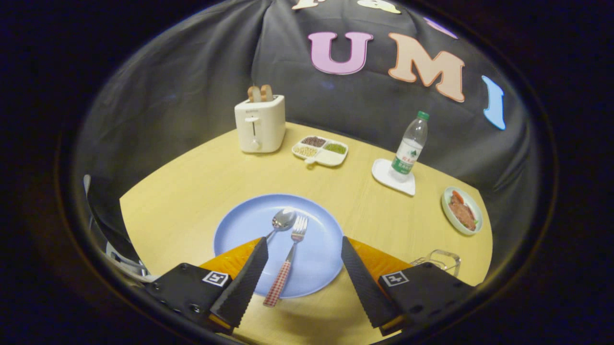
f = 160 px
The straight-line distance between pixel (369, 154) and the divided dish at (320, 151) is 17.7 centimeters.
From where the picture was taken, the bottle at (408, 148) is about 33.5 centimeters away.
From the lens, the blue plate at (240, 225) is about 24.3 centimeters away.
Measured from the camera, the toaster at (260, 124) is 37.9 centimeters away.
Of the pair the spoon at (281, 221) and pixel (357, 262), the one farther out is the spoon at (281, 221).
